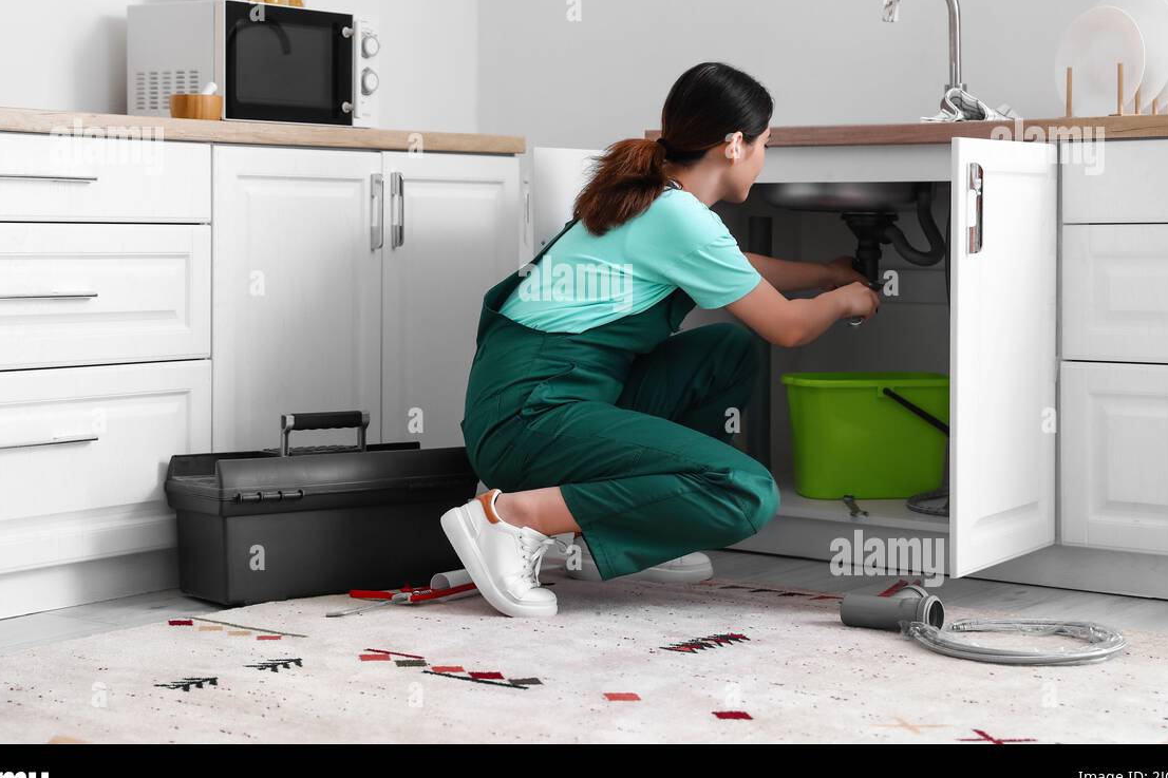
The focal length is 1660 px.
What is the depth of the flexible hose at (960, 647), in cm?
245.3
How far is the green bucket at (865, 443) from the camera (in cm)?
328.5
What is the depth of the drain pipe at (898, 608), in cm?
259.6
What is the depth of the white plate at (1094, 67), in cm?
318.0
